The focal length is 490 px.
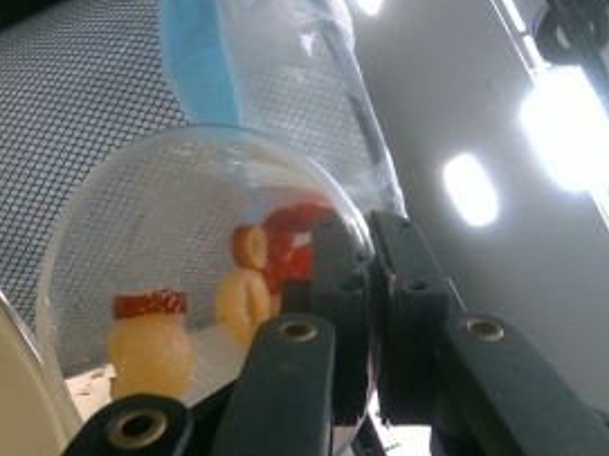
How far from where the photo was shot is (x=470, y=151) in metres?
3.304

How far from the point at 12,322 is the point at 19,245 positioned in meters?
0.075

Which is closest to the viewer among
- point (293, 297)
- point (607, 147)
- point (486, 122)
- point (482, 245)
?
point (293, 297)

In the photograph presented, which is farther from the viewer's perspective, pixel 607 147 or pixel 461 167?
pixel 461 167

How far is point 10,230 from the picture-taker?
0.211 metres

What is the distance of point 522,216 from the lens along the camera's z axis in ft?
10.617

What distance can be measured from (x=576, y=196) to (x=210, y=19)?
320.7cm

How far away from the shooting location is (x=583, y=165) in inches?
110.38

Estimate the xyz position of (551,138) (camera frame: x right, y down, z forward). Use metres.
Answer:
(1.476, -0.537, 2.866)

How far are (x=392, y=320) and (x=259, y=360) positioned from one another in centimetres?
2.3

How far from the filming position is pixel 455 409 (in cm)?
6.9

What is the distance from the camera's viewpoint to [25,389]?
15.1 cm

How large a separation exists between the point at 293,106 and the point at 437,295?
0.431 ft

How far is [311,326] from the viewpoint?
0.235 feet

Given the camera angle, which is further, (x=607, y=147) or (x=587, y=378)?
(x=587, y=378)

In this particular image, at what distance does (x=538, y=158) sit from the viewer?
2982mm

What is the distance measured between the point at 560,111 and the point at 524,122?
8.81 inches

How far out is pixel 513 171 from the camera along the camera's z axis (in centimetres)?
313.9

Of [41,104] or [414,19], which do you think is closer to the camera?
[41,104]

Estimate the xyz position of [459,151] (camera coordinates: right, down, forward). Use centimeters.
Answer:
(107.9, -53.3, 336.4)

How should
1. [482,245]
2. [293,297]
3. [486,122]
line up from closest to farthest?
[293,297], [486,122], [482,245]

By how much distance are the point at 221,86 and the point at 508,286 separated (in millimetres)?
3749

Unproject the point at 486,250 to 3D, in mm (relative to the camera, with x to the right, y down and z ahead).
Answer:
(1339, 164, 3569)
